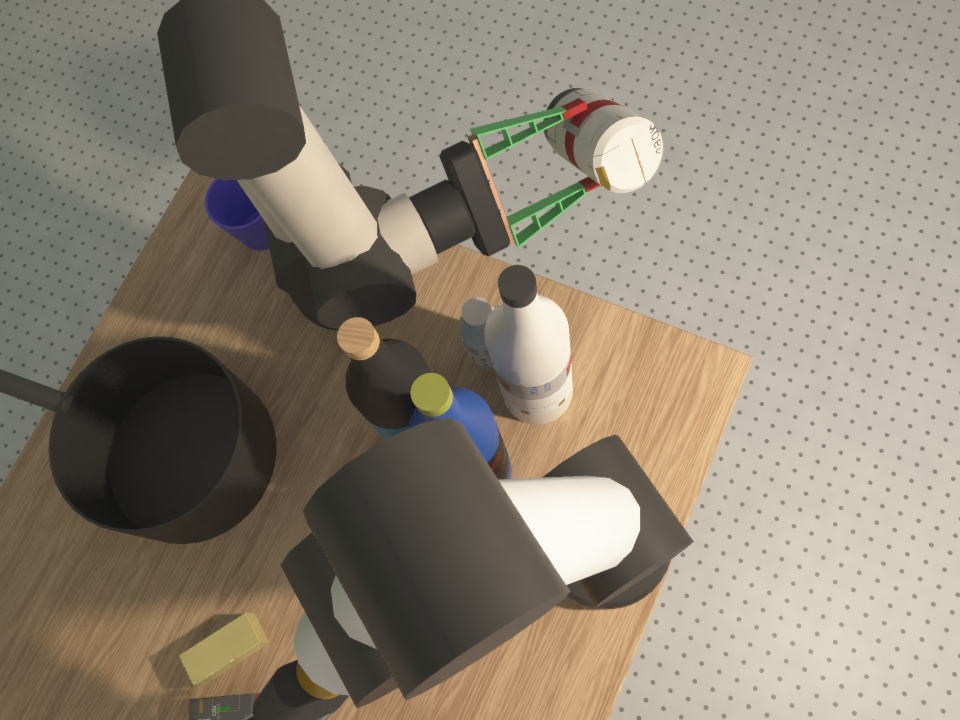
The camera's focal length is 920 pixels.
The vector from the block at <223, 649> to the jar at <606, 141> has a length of 62 cm.
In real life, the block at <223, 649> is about 8 cm long.
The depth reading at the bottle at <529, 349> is 79 cm.
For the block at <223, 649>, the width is 4 cm.
